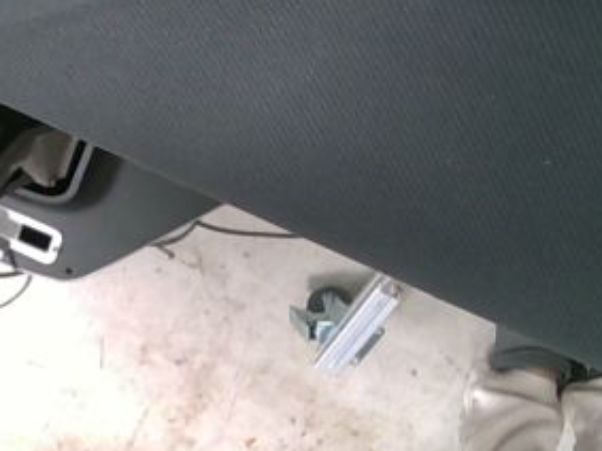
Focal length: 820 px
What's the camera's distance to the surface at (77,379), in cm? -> About 158.3 cm
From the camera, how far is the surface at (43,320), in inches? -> About 58.5 in
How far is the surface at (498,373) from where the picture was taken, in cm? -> About 132.8 cm
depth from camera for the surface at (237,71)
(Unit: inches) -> About 6.0 in
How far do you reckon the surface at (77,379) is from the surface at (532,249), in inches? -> About 59.9 in
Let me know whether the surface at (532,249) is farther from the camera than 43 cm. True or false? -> False
